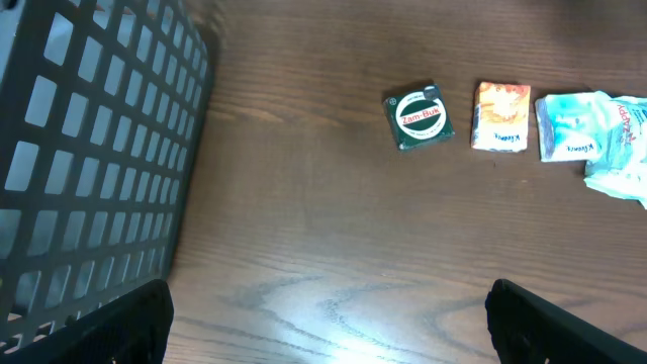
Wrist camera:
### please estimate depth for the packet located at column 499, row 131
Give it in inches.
About 14.2 inches.

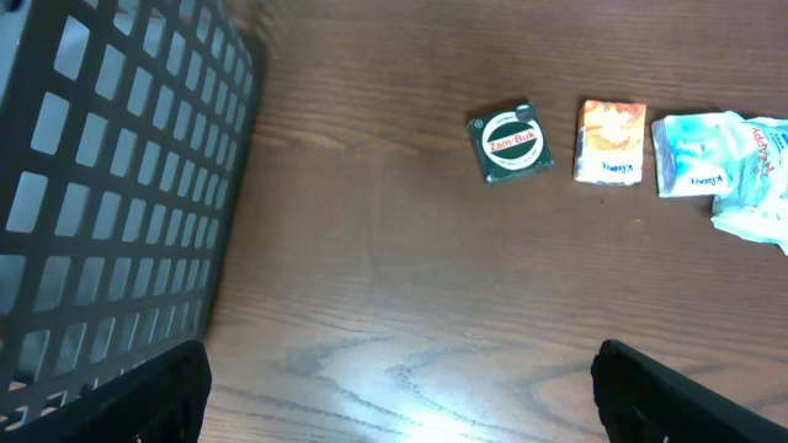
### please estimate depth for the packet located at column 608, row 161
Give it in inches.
About 14.2 inches.

